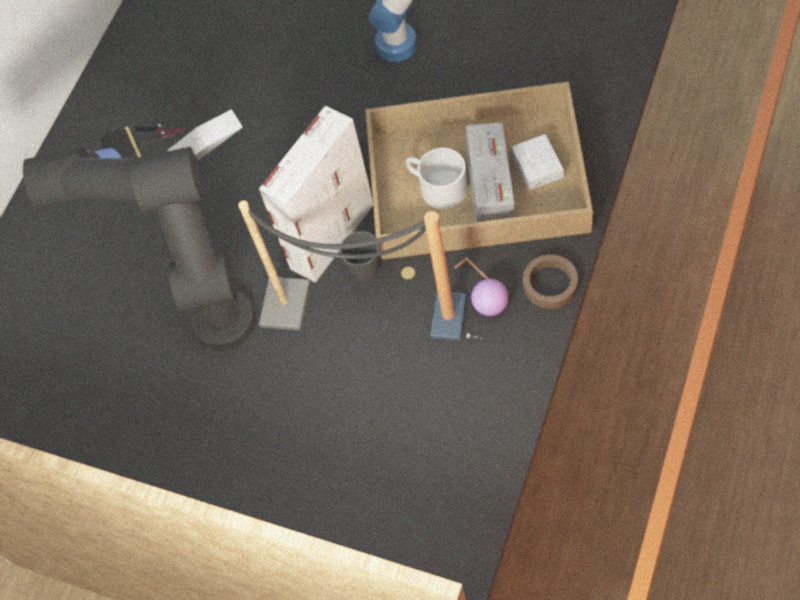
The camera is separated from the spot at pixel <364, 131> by 8 ft.
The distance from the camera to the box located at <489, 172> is 8 ft.
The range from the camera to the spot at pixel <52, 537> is 8 ft.
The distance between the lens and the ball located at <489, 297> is 7 ft.
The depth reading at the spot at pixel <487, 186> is 8 ft.
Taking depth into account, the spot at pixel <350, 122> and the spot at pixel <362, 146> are 1 ft apart.
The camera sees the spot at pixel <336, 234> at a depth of 8 ft.
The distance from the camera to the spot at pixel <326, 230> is 7 ft.
